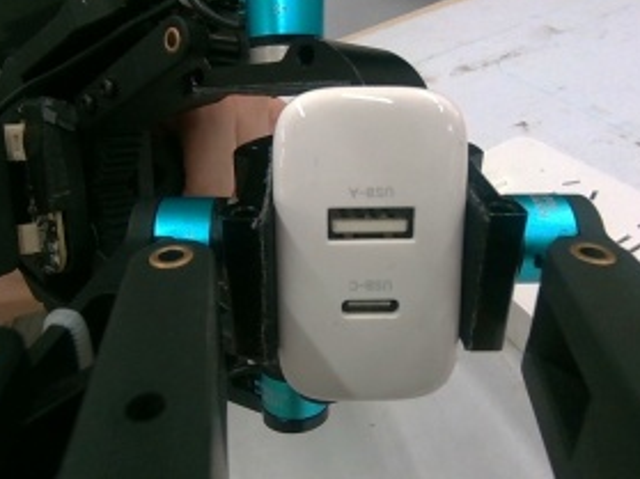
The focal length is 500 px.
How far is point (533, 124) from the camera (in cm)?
34.8
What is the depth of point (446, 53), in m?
0.491
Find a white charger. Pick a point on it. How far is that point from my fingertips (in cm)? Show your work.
Where the fingertips would meet: at (353, 232), depth ≈ 11.2 cm
White charger: at (370, 140), depth ≈ 8.2 cm
Ahead = object depth - fingertip depth = 8.2 - 11.2 = -3.0 cm
Right of the fingertips ≈ 0.0 cm
Down from the fingertips ≈ -1.7 cm
Straight-line distance = √(ahead² + right² + down²) = √((-3.0)² + 0.0² + (-1.7)²) = 3.4 cm
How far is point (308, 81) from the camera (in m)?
0.087
